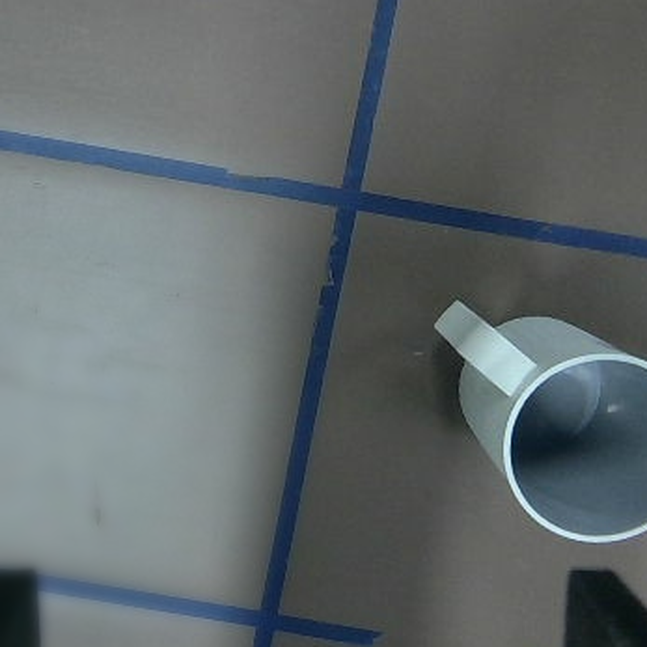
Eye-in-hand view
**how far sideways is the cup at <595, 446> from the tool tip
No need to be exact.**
right 17 cm

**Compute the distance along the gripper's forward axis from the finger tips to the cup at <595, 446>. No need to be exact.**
27 cm

